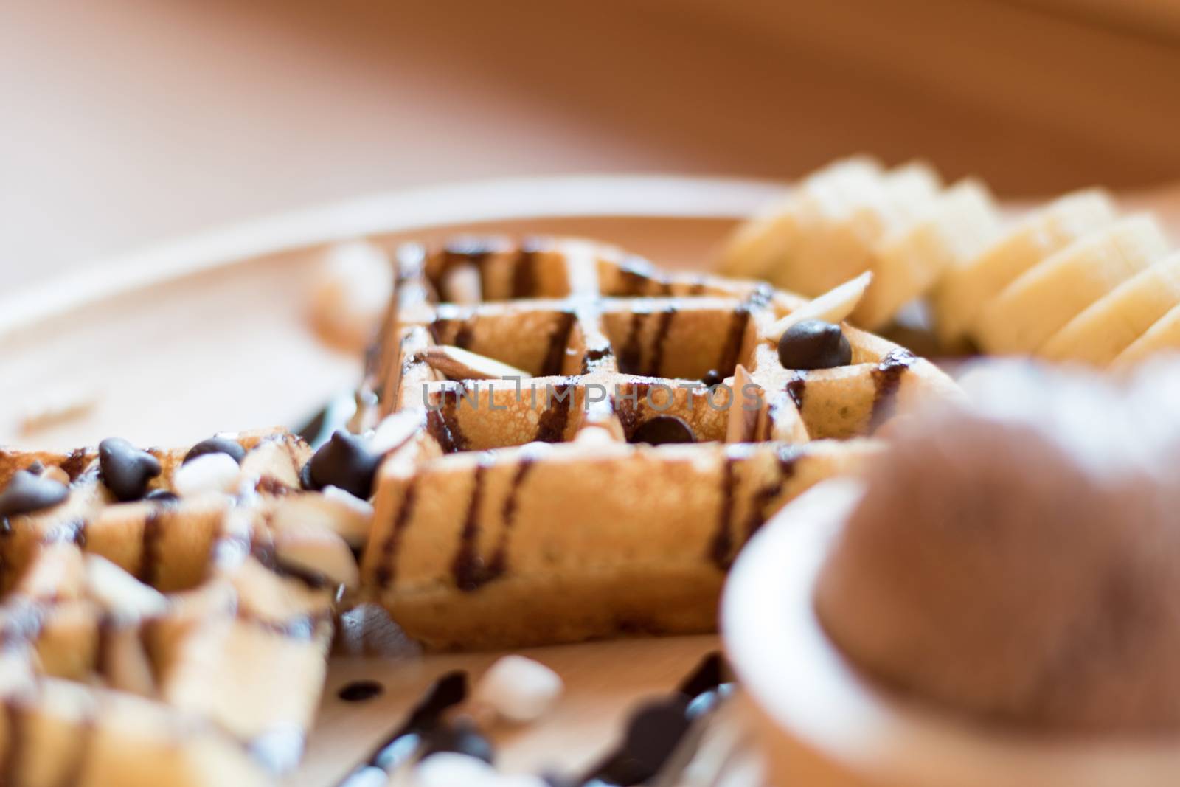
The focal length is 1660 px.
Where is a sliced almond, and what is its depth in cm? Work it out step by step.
Position in the image: (467, 365)
Edge pixels: (419, 354), (530, 377)
Span in the image = √((530 - 419)² + (377 - 354)²) = 113 px
Actual span ≈ 1.6 cm
Depth = focal length × actual span / span in the image = 1660 × 1.6 / 113 = 23.5 cm
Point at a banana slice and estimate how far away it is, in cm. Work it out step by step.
Position in the image: (1068, 285)
Edge pixels: (981, 344), (1158, 226)
Span in the image = √((1158 - 981)² + (344 - 226)²) = 213 px
Actual span ≈ 3.3 cm
Depth = focal length × actual span / span in the image = 1660 × 3.3 / 213 = 25.7 cm
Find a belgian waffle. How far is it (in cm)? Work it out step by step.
Position in the image: (571, 432)
Edge pixels: (377, 484), (944, 375)
Span in the image = √((944 - 377)² + (484 - 375)²) = 577 px
Actual span ≈ 7.5 cm
Depth = focal length × actual span / span in the image = 1660 × 7.5 / 577 = 21.6 cm
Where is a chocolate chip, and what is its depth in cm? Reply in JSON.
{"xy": [342, 465], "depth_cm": 20.9}
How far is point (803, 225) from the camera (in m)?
0.291
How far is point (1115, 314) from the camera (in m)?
0.240
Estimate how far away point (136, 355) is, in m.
0.305
